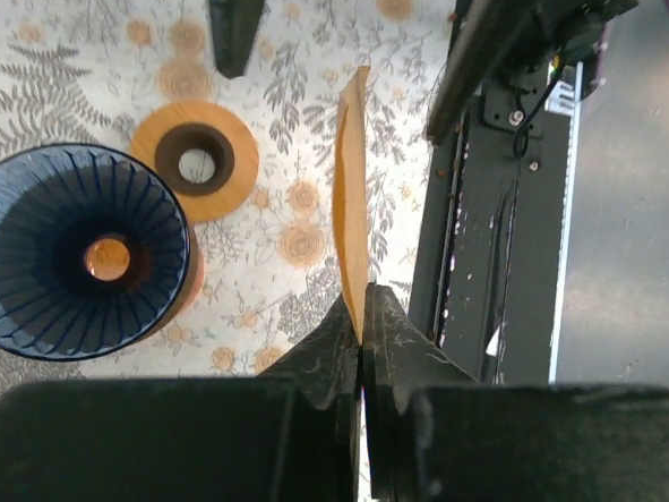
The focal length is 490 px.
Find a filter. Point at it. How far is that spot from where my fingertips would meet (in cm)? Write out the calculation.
Where the fingertips would meet: at (371, 296), depth ≈ 14.9 cm
Filter: at (67, 270), depth ≈ 26.1 cm
Forward = object depth − fingertip depth = 26.1 − 14.9 = 11.2 cm
Right of the fingertips ≈ -16.6 cm
Down from the fingertips ≈ 0.0 cm
Straight-line distance = √(forward² + right² + down²) = √(11.2² + (-16.6)² + 0.0²) = 20.0 cm
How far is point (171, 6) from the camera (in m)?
0.425
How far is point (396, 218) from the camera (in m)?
0.462
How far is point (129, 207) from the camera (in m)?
0.255
